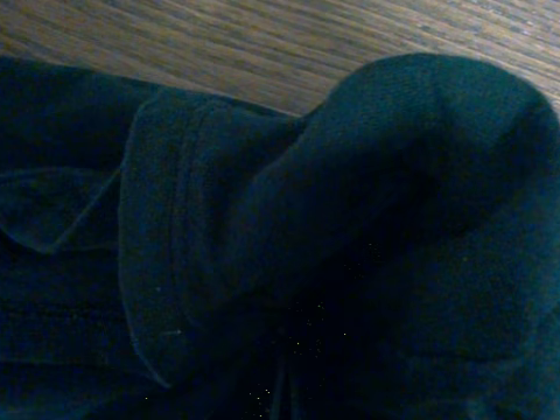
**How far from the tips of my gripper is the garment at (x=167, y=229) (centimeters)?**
4.1 cm.

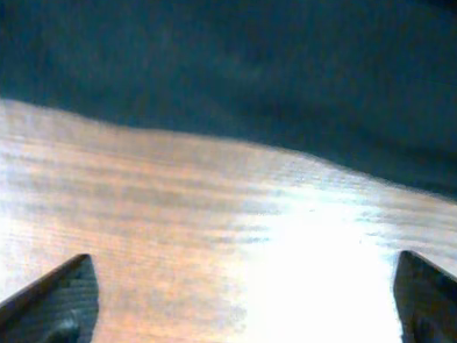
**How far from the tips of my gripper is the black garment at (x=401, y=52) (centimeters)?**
10.8 cm.

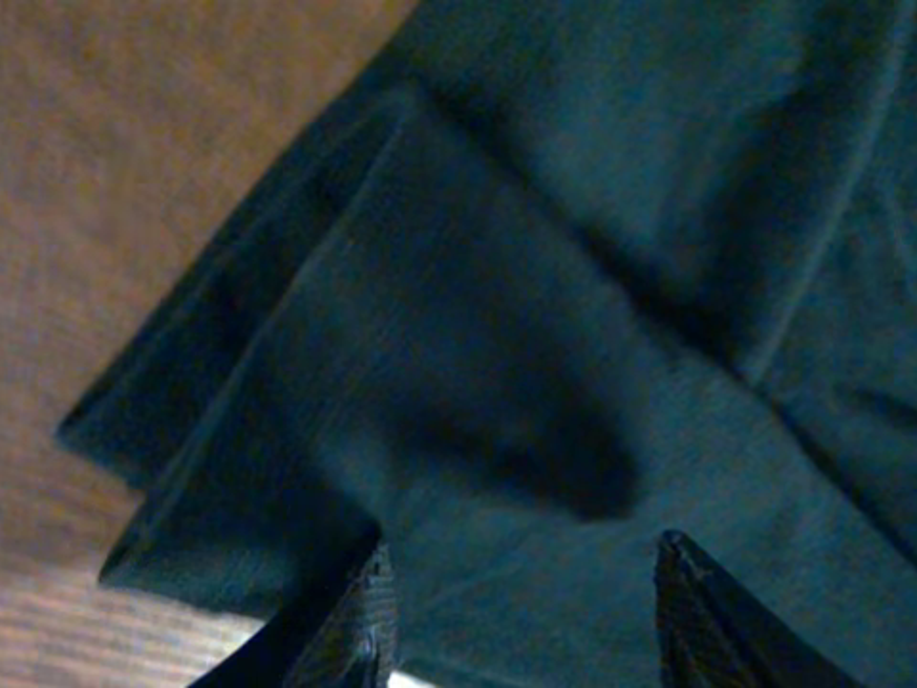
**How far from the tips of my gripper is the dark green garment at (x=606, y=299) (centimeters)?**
4.9 cm.

